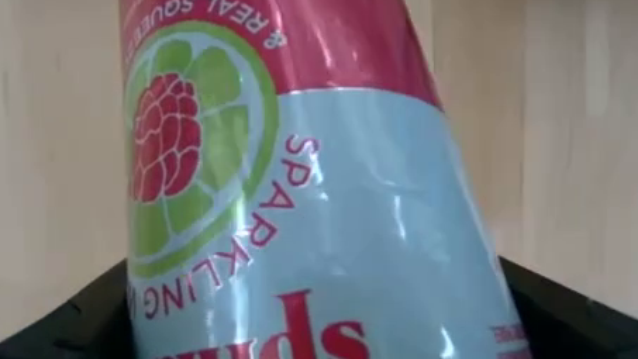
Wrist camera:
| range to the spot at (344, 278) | 0.061 metres |
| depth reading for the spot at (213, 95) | 0.071 metres |
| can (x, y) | (285, 204) |
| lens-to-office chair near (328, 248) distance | Not visible |
